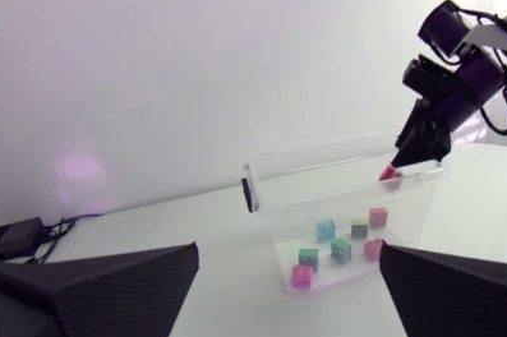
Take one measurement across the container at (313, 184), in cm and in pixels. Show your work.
Real span ≈ 23.5 cm
Opposite edges: (338, 140), (362, 273)
Span in pixels = √((362 - 338)² + (273 - 140)²) = 135 px
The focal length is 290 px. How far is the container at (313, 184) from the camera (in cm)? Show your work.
Depth = focal length × real span / span in pixels = 290 × 23.5 / 135 = 50.5 cm
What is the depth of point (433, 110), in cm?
36.6
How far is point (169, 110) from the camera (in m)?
0.659
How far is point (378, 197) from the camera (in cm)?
36.3
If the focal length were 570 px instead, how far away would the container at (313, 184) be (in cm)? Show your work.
Depth = focal length × real span / span in pixels = 570 × 23.5 / 135 = 99.2 cm
